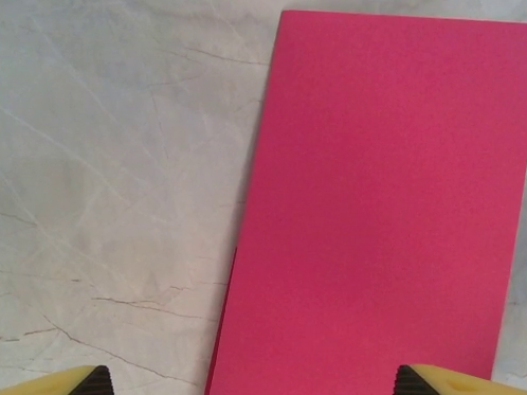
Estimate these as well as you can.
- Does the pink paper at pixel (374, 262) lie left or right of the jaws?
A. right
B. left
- A
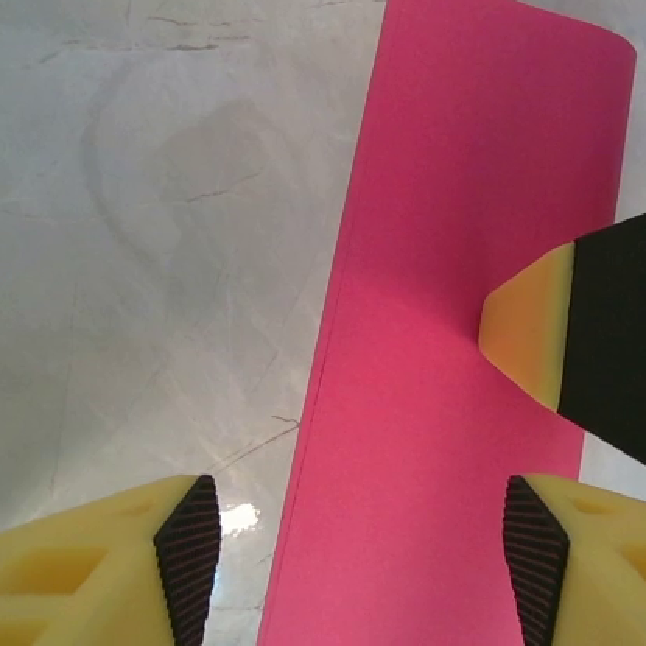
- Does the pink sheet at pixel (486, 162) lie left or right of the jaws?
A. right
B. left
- A
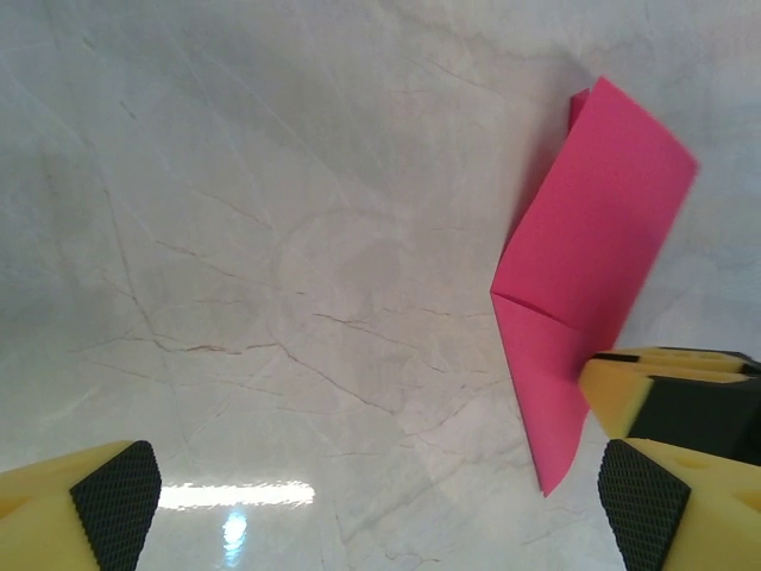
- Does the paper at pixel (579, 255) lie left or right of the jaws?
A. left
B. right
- B
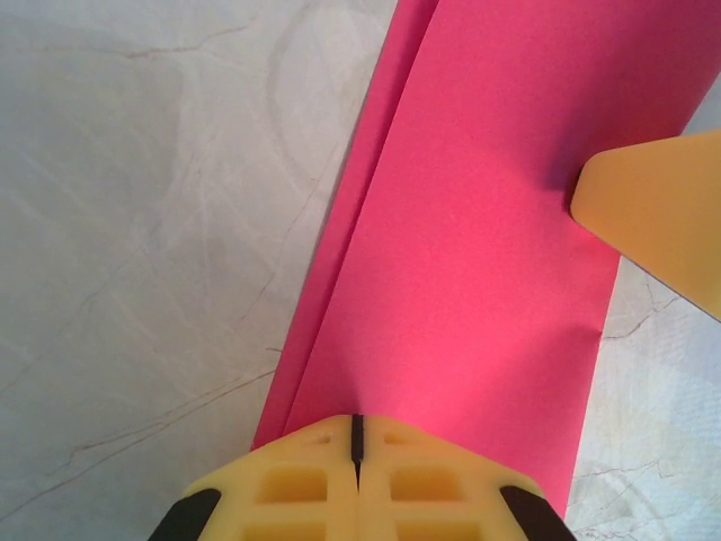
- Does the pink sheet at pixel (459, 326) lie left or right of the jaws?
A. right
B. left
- A
